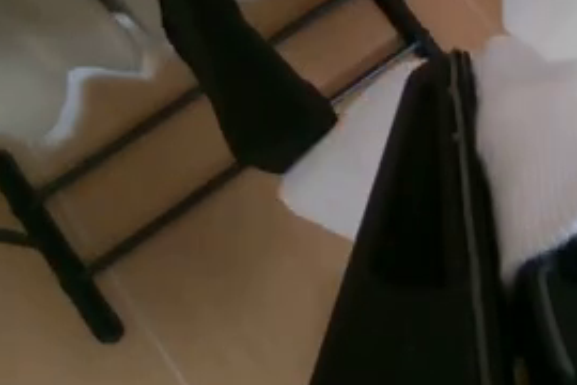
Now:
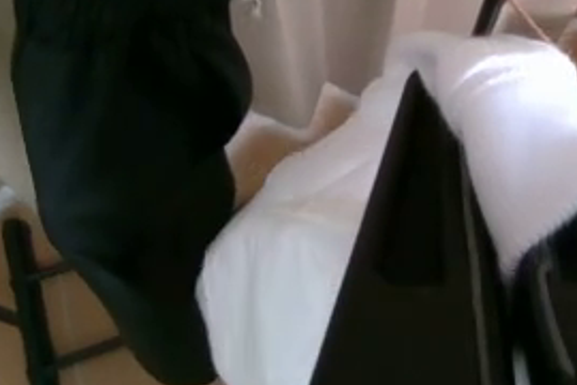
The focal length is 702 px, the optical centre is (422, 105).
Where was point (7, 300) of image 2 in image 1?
[16, 225]
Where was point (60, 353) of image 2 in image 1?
[89, 262]
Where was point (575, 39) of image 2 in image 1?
out of view
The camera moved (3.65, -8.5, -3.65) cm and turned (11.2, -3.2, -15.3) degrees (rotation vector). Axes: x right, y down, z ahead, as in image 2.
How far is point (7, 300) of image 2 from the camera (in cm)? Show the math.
Same point in image 1: (16, 225)
Lens distortion: small
With the camera's turn undone = (16, 225) rotated by (-11.2, 3.2, 15.3) degrees = (17, 255)
Parallax in y = 255 - 300 = -45 px
Pixels from centre = 255 - 105 = 150 px
Depth = (focal length × move down - pixels from centre × move ahead) / parallax = (702 × (-8.5) - 150 × (-3.65)) / (-45) = (-5967 - (-547.5)) / (-45) = -5419.5 / (-45) = 120.4 cm
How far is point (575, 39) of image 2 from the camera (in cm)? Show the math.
Same point in image 1: out of view, so can't triangulate
Estimated depth ≈ 160.7 cm
